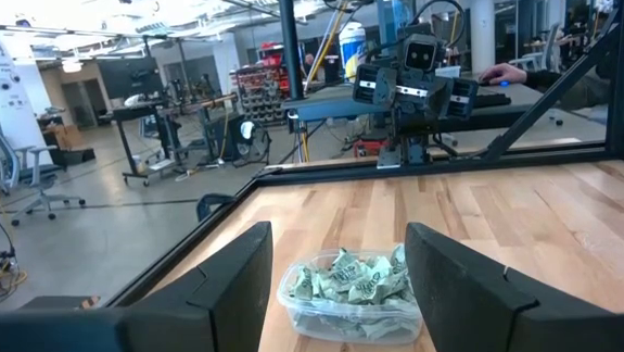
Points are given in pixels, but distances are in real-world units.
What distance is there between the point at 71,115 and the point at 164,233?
113.08 inches

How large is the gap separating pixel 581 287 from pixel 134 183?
12.037 ft

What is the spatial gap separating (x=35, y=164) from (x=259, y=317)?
175.70 inches

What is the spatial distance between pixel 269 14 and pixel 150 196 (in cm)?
223.8

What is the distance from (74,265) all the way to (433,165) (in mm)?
2356

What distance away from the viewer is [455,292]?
77 mm

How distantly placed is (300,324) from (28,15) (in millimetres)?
4821

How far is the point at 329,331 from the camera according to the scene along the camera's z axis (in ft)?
0.947

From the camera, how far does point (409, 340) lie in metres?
0.266

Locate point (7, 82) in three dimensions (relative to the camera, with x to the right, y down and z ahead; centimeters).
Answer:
(-313.8, -96.6, 354.1)

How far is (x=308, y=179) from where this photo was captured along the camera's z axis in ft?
1.908

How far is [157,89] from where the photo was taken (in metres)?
3.465

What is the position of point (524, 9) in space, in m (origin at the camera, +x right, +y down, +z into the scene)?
(1.812, -1.420, 2.986)

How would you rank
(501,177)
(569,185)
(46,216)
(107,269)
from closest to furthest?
(569,185) → (501,177) → (107,269) → (46,216)

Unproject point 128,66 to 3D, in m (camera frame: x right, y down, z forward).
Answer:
(-1.742, -1.036, 3.296)

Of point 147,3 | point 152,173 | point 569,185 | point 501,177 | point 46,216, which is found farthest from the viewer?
point 147,3

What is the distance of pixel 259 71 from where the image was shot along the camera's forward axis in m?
3.510

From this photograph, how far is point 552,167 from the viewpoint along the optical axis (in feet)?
1.537

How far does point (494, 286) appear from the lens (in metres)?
0.066

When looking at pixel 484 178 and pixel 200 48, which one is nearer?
pixel 484 178

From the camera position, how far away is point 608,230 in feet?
1.108

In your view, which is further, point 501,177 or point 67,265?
point 67,265
